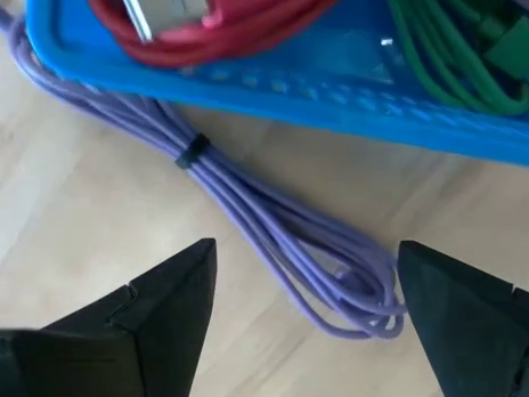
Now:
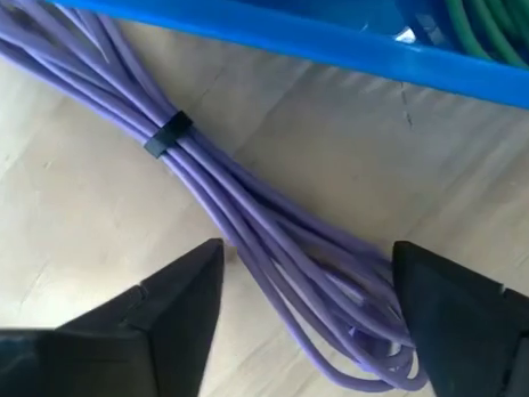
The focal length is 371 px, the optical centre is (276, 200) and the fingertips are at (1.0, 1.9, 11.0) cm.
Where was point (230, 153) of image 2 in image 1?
[240, 159]
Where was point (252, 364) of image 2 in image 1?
[262, 321]
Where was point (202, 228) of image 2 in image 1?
[215, 219]
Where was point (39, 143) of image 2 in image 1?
[89, 156]
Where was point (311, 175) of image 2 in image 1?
[302, 177]
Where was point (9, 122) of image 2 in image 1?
[65, 141]
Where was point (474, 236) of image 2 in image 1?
[431, 225]
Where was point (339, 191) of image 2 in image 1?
[324, 188]
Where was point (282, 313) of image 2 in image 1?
[284, 282]
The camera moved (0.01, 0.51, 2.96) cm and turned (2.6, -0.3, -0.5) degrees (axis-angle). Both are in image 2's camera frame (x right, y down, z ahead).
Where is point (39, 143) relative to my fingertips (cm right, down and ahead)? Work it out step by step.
In image 1: (89, 156)
Lens distortion: small
With the camera's turn undone = (89, 156) rotated by (-2.6, 0.3, 0.5) degrees = (93, 171)
Shift in x = 93 - 39 = 54 px
Pixels from centre = 93 - 276 = -183 px
Depth = (focal length * move right - pixels from centre * move ahead) / shift = (371 * 0.01 - (-183) * 2.96) / 54 = (3.71 - (-541.68)) / 54 = 545.39 / 54 = 10.1 cm
Right of the camera = (x - centre x) * depth / focal length = (39 - 276) * 10.1 / 371 = -6.5 cm
Down from the camera = (y - centre y) * depth / focal length = (143 - 200) * 10.1 / 371 = -1.6 cm
From the fingertips = (right, down, depth) - fingertips = (-6.5, -1.6, 10.1) - (1.0, 1.9, 11.0) = (-7.5, -3.5, -0.9) cm
If I closed now, would that point be between the fingertips? no
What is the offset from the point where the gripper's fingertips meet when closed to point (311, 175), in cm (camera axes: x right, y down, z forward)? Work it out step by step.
In image 1: (302, 177)
Lens distortion: small
With the camera's turn undone = (302, 177) rotated by (-2.6, 0.3, 0.5) degrees = (304, 194)
Shift in y = 194 - 175 = 19 px
Pixels from centre = 194 - 200 = -6 px
Depth = (focal length * move down - pixels from centre * move ahead) / shift = (371 * 0.51 - (-6) * 2.96) / 19 = (189.21 - (-17.76)) / 19 = 206.97 / 19 = 10.9 cm
Right of the camera = (x - centre x) * depth / focal length = (311 - 276) * 10.9 / 371 = 1.0 cm
Down from the camera = (y - centre y) * depth / focal length = (175 - 200) * 10.9 / 371 = -0.7 cm
From the fingertips = (right, down, depth) - fingertips = (1.0, -0.7, 10.9) - (1.0, 1.9, 11.0) = (0.0, -2.6, -0.1) cm
If I closed now, would that point be between the fingertips? no
